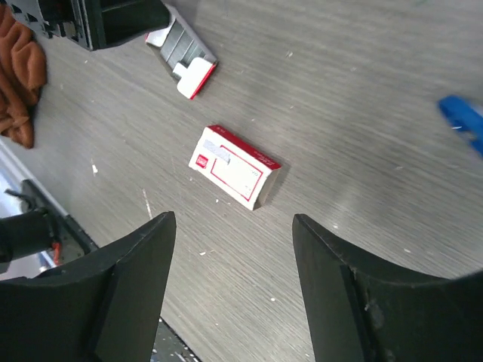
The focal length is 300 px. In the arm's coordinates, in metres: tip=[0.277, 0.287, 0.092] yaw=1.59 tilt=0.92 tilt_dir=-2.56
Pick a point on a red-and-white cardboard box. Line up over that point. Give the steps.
Red-and-white cardboard box: pixel (245, 173)
Where the gripper would land: (299, 196)
Gap right in the image ≈ -0.036 m
Gap up in the image ≈ 0.017 m
Image right, in the arm's axes = (cos(yaw), sin(yaw)) = (cos(1.59), sin(1.59)) = (-0.019, 1.000)
Image up, in the arm's axes = (-sin(yaw), cos(yaw)) = (-1.000, -0.019)
Move = gap right * image right + gap up * image up = -0.036 * (-0.019, 1.000) + 0.017 * (-1.000, -0.019) = (-0.016, -0.036) m
New position = tip + move = (0.277, 0.287) + (-0.016, -0.036) = (0.261, 0.251) m
Length of the move = sqrt((-0.016)^2 + (-0.036)^2) = 0.039 m
Lined up before moving (within 0.02 m)? 0.039 >= 0.02, so no
